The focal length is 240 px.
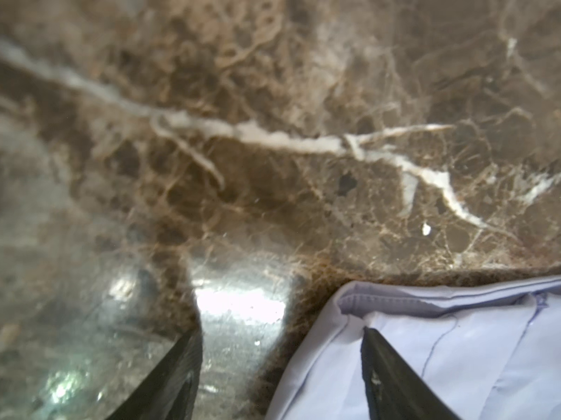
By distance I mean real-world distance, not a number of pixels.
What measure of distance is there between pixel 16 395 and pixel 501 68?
21.4 centimetres

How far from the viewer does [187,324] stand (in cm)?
9.3

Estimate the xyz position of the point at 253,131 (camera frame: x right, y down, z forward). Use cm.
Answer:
(-0.9, -2.4, 7.5)

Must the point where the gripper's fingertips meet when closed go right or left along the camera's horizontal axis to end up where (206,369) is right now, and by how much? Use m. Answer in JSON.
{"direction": "left", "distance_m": 0.033}

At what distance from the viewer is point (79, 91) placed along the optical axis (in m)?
0.06

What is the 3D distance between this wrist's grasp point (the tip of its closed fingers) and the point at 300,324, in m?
0.02

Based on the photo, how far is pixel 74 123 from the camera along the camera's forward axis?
0.06 m

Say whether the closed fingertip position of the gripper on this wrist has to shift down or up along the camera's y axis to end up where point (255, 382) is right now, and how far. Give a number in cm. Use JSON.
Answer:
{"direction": "down", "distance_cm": 2.8}

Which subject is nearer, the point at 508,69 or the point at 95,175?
the point at 95,175

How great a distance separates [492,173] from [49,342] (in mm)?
189

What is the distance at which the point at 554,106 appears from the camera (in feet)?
0.34

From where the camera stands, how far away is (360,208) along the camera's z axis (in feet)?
0.31

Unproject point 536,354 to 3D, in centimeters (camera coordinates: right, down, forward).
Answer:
(16.2, 8.6, 14.9)

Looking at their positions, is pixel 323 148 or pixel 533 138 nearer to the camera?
pixel 323 148

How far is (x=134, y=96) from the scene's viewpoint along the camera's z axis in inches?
2.52

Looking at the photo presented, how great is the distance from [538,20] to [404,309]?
121 mm

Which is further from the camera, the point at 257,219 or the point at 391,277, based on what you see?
the point at 391,277

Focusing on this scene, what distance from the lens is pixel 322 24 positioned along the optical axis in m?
0.07

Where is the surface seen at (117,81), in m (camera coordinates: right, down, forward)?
(-0.043, -0.032, 0.062)

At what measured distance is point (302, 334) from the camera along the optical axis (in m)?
0.11

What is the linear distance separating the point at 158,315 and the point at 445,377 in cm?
15.6

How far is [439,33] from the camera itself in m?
0.08

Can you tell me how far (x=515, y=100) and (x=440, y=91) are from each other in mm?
40

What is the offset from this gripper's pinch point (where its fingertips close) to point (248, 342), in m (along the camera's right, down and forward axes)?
(-0.014, 0.005, 0.009)

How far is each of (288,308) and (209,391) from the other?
53 mm
